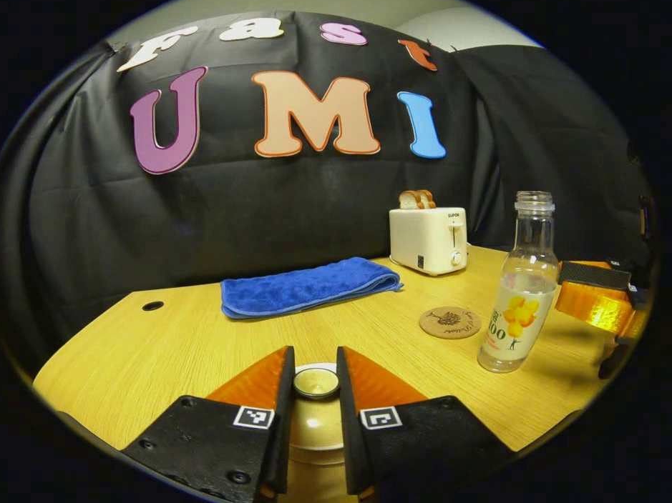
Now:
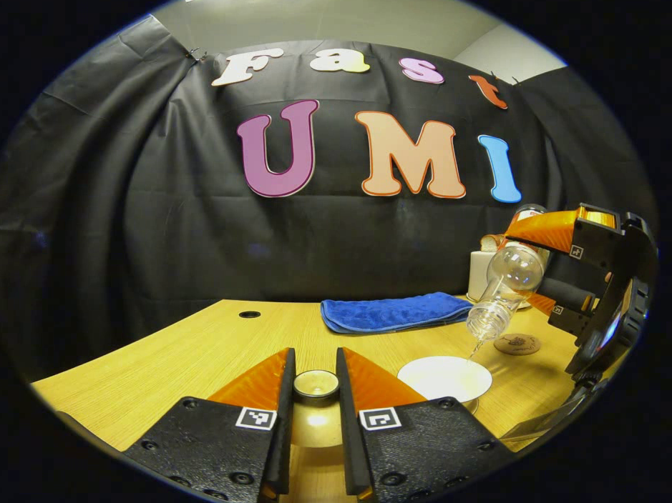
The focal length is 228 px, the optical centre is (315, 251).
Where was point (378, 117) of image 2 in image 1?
[279, 76]
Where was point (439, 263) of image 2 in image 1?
[354, 225]
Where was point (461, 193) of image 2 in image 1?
[375, 148]
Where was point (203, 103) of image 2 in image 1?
[105, 91]
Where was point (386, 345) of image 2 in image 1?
[288, 331]
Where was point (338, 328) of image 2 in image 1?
[232, 313]
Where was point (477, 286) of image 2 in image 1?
[400, 248]
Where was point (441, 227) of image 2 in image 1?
[352, 186]
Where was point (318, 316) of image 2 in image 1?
[218, 300]
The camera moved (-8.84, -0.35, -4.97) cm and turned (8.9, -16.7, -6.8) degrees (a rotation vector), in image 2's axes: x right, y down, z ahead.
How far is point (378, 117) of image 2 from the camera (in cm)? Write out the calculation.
Match in image 1: (279, 76)
Lens distortion: too large to triangulate
Estimated depth ≈ 56.7 cm
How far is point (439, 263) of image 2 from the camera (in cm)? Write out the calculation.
Match in image 1: (354, 225)
Lens distortion: too large to triangulate
Estimated depth ≈ 59.5 cm
